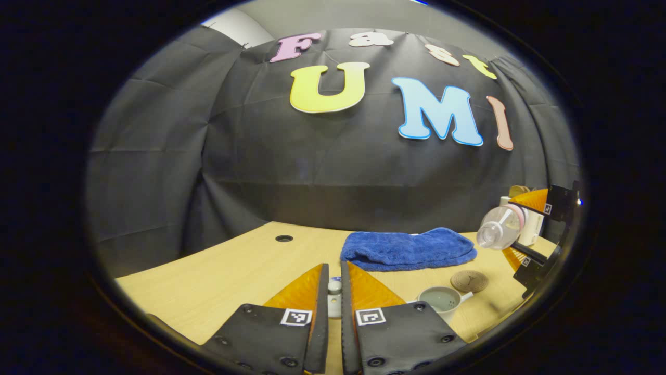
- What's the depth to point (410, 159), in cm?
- 53.0 cm
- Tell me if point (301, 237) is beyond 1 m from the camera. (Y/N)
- N
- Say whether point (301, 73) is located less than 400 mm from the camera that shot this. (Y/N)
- N
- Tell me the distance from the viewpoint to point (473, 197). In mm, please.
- 473 mm
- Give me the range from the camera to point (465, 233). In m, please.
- 0.467 m
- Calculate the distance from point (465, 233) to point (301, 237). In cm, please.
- 61.4 cm
